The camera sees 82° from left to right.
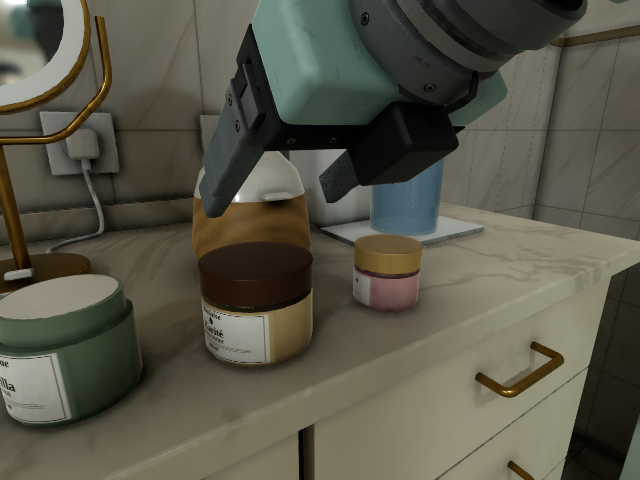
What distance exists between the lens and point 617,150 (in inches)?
41.26

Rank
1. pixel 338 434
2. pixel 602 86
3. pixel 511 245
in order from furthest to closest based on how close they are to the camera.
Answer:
pixel 602 86
pixel 511 245
pixel 338 434

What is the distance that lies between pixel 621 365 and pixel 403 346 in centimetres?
125.5

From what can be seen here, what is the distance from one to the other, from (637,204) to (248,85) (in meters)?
1.27

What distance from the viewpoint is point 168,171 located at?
0.59 metres

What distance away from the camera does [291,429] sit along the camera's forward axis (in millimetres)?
219

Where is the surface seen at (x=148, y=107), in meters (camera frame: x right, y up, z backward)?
(-0.261, 0.201, -0.557)

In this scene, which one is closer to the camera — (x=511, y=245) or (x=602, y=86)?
(x=511, y=245)

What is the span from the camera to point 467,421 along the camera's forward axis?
407 millimetres

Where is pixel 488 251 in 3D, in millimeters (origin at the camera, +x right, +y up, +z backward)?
(217, -15, -472)

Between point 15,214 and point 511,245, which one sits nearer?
point 15,214

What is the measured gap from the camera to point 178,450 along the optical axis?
18.1 centimetres

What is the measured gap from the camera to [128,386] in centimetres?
21.5

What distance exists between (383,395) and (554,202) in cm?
118.0

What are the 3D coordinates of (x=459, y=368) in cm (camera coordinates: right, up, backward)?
(14.1, -13.0, -36.9)

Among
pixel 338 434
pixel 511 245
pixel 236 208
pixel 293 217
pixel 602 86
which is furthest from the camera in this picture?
pixel 602 86

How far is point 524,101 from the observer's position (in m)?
1.08

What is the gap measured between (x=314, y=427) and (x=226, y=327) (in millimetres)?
109

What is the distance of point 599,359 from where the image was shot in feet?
3.84

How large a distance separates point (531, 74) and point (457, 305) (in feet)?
3.43

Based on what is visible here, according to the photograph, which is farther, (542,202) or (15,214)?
(542,202)

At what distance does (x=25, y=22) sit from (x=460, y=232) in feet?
1.75

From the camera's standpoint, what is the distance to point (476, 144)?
1.01m
